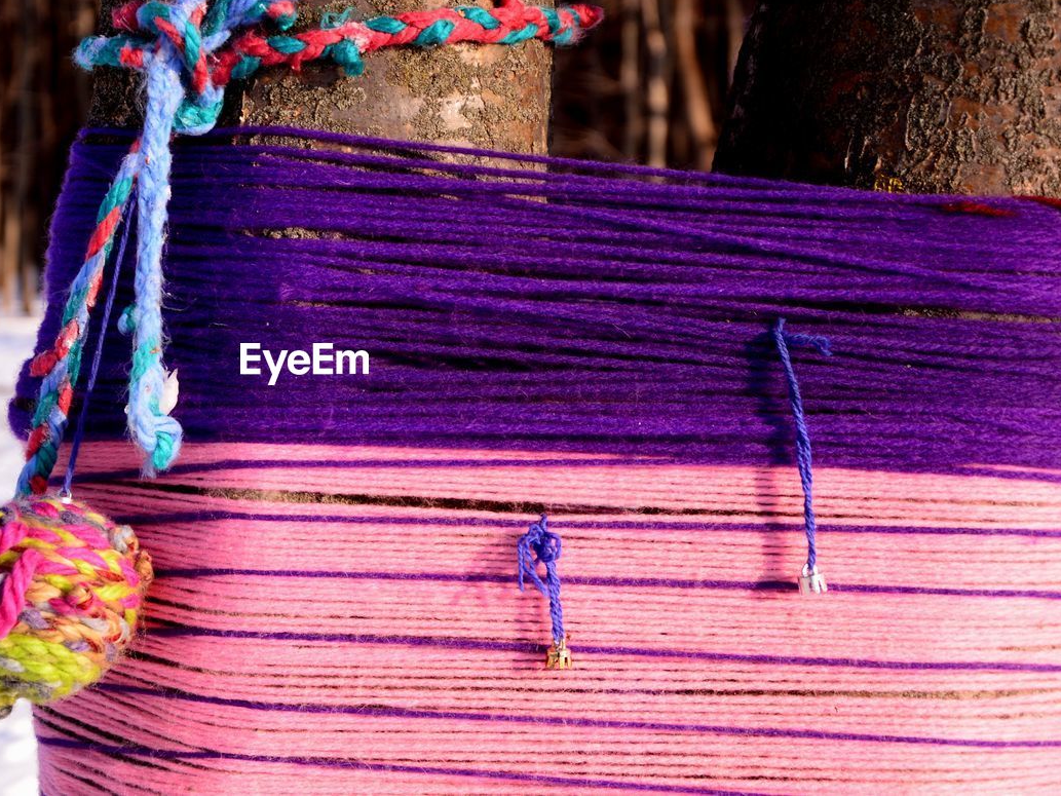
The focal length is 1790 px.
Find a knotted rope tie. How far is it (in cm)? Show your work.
Position in the image: (803, 447)
Endpoints: (782, 317), (810, 594)
Size in the image = √((810 - 782)² + (594 - 317)²) = 278 px
True size ≈ 10.9 cm
Depth = focal length · true size / size in the image = 1790 · 10.9 / 278 = 70.2 cm
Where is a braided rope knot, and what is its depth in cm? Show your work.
Position in the image: (550, 585)
Endpoints: (533, 523), (562, 668)
Size in the image = √((562 - 533)² + (668 - 523)²) = 148 px
True size ≈ 5.7 cm
Depth = focal length · true size / size in the image = 1790 · 5.7 / 148 = 68.9 cm
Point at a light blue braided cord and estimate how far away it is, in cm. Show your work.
Position in the image: (151, 266)
Endpoints: (151, 476), (162, 45)
Size in the image = √((162 - 151)² + (476 - 45)²) = 431 px
True size ≈ 16.5 cm
Depth = focal length · true size / size in the image = 1790 · 16.5 / 431 = 68.5 cm
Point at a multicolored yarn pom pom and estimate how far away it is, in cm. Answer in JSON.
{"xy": [39, 599], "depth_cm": 65.7}
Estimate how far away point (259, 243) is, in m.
0.702
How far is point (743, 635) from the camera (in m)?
0.708
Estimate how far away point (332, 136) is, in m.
0.706
